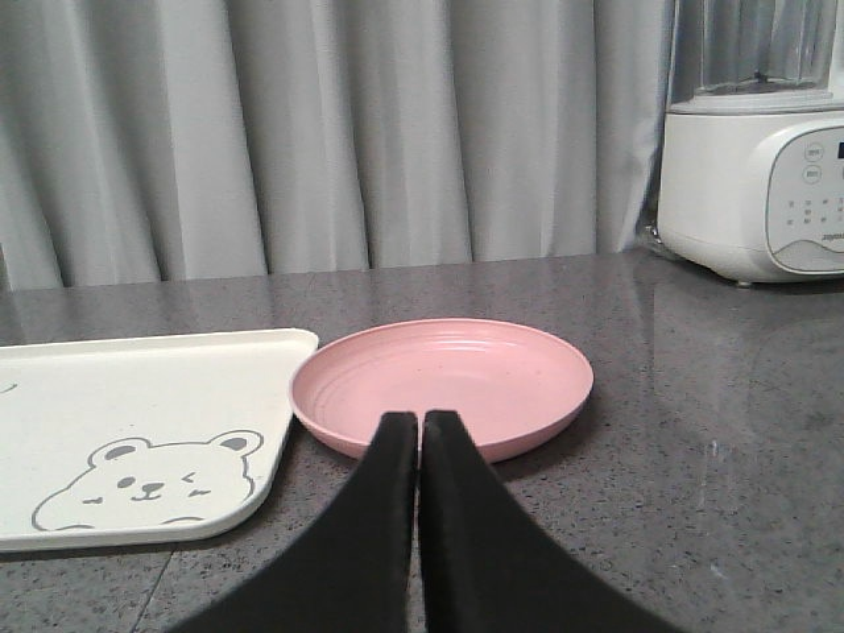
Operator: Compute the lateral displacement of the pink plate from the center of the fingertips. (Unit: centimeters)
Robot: Right 2.0 centimetres
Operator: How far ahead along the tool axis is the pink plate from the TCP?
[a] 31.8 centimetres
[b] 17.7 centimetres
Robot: [a]
